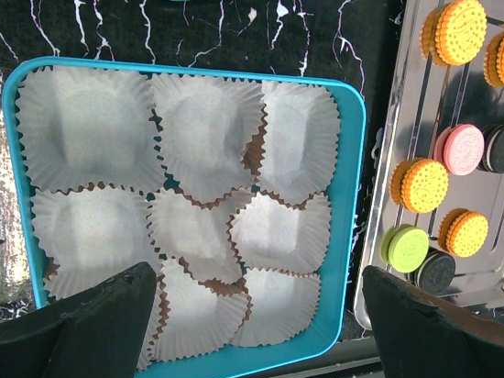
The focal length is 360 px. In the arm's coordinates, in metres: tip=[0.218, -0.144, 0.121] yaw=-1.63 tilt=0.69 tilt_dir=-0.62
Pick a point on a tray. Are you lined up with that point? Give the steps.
Tray: at (433, 98)
Where the gripper would land if lowered straight down: (206, 216)
Offset right in the picture ≈ 0.206 m
Offset up in the picture ≈ 0.077 m
Picture right, in the arm's axes = (cos(yaw), sin(yaw)) = (cos(-1.63), sin(-1.63)) = (-0.059, -0.998)
Picture up, in the arm's axes = (-sin(yaw), cos(yaw)) = (0.998, -0.059)
Move = offset right * picture right + offset up * picture up = 0.206 * (-0.059, -0.998) + 0.077 * (0.998, -0.059) = (0.065, -0.210) m
Target = tip + move = (0.218, -0.144) + (0.065, -0.210) = (0.283, -0.354) m
Distance to move = sqrt(0.065^2 + (-0.210)^2) = 0.220 m
Lined up (within 0.02 m)? 0.220 >= 0.02, so no
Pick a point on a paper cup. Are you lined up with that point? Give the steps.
Paper cup: at (87, 132)
Where the gripper would land if lowered straight down: (206, 216)
Offset right in the picture ≈ -0.062 m
Offset up in the picture ≈ 0.051 m
Picture right, in the arm's axes = (cos(yaw), sin(yaw)) = (cos(-1.63), sin(-1.63)) = (-0.059, -0.998)
Picture up, in the arm's axes = (-sin(yaw), cos(yaw)) = (0.998, -0.059)
Move = offset right * picture right + offset up * picture up = -0.062 * (-0.059, -0.998) + 0.051 * (0.998, -0.059) = (0.055, 0.059) m
Target = tip + move = (0.218, -0.144) + (0.055, 0.059) = (0.273, -0.085) m
Distance to move = sqrt(0.055^2 + 0.059^2) = 0.081 m
Lined up (within 0.02 m)? 0.081 >= 0.02, so no
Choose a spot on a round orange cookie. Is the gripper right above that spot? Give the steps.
Round orange cookie: at (425, 183)
Where the gripper would land if lowered straight down: (206, 216)
Offset right in the picture ≈ 0.196 m
Offset up in the picture ≈ 0.008 m
Picture right, in the arm's axes = (cos(yaw), sin(yaw)) = (cos(-1.63), sin(-1.63)) = (-0.059, -0.998)
Picture up, in the arm's axes = (-sin(yaw), cos(yaw)) = (0.998, -0.059)
Move = offset right * picture right + offset up * picture up = 0.196 * (-0.059, -0.998) + 0.008 * (0.998, -0.059) = (-0.004, -0.196) m
Target = tip + move = (0.218, -0.144) + (-0.004, -0.196) = (0.214, -0.340) m
Distance to move = sqrt((-0.004)^2 + (-0.196)^2) = 0.196 m
Lined up (within 0.02 m)? 0.196 >= 0.02, so no
